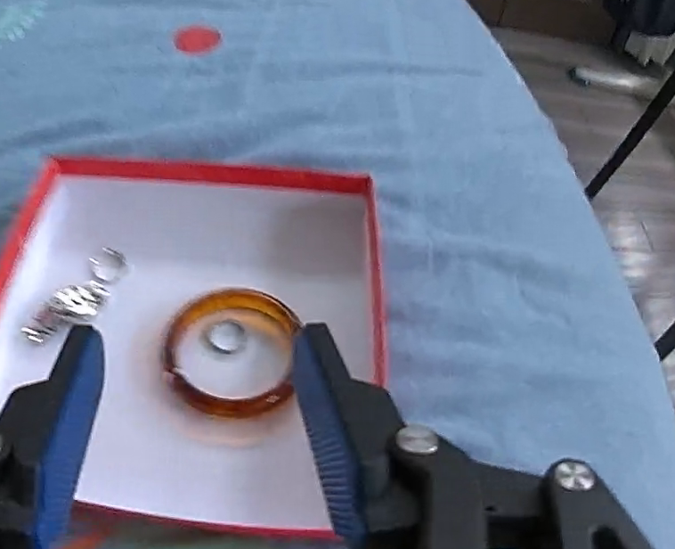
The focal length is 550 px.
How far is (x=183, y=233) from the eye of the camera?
32.7cm

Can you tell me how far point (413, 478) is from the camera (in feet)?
0.27

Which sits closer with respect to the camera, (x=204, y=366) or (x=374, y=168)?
(x=204, y=366)

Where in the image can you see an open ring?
(113,264)

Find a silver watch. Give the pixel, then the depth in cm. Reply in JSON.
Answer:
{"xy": [69, 304], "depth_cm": 27.7}

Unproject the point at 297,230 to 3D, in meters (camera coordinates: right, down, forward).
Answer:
(-0.025, -0.027, 0.340)

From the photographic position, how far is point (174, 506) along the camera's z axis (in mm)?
236

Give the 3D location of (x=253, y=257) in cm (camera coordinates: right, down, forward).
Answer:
(-5.0, -1.0, 32.5)

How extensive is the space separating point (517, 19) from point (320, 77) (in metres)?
1.42

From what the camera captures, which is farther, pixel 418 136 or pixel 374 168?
pixel 418 136

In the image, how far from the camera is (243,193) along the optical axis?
0.33m

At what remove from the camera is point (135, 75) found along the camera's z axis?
0.41m

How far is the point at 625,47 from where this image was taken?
62.65 inches

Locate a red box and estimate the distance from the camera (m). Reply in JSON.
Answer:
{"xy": [207, 172], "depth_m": 0.320}

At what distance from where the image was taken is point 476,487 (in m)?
0.08

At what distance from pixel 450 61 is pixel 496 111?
0.08 m

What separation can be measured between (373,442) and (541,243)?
324mm

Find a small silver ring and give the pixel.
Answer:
(226, 337)

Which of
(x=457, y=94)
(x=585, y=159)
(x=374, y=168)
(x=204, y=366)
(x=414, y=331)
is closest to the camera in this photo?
(x=204, y=366)

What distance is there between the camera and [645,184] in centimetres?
124.0

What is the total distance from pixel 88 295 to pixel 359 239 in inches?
6.42
